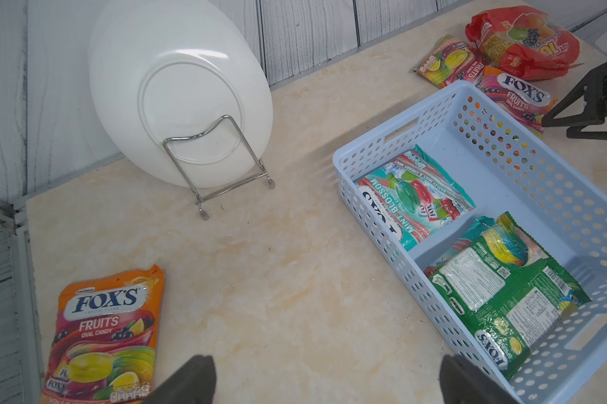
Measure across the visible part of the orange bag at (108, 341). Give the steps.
True size ≈ 12.5 cm
Edges: (54, 335), (155, 347)
Apparent size = √((155 − 54)² + (347 − 335)²) = 102 px
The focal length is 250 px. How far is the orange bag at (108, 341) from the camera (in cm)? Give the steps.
Distance = focal length × true size / apparent size = 250 × 12.5 / 102 = 30.6 cm
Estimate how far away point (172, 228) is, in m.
0.378
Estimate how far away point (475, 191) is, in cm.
39.1
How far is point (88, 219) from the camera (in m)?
0.387
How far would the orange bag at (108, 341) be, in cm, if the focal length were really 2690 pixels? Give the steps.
Distance = focal length × true size / apparent size = 2690 × 12.5 / 102 = 329.7 cm
